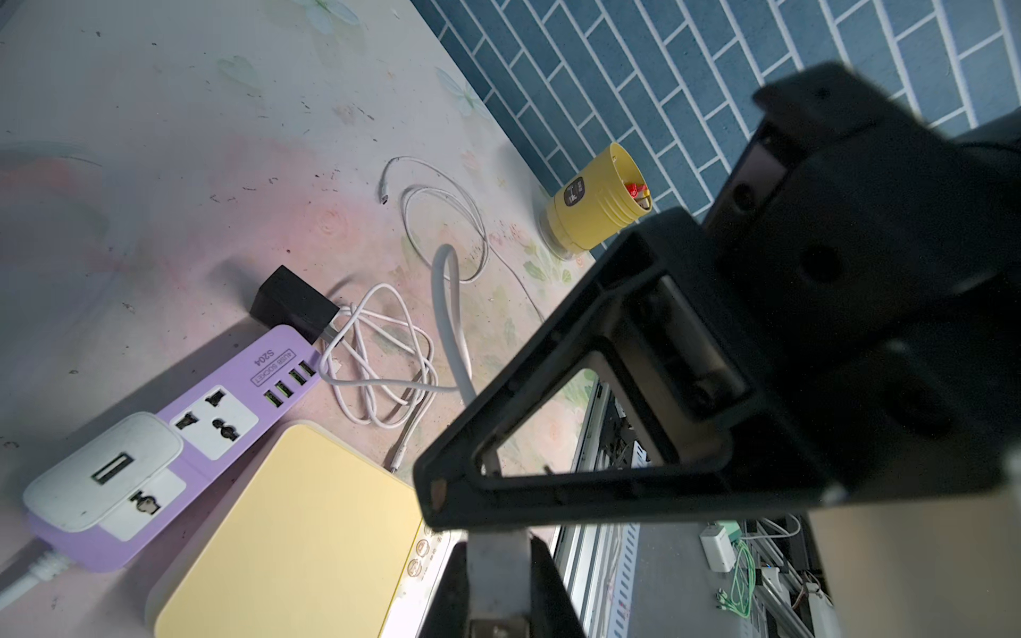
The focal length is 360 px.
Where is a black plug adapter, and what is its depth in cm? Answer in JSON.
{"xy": [289, 302], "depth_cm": 26.1}
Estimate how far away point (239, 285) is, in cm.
28.3
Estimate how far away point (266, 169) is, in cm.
32.6
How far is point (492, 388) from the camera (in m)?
0.089
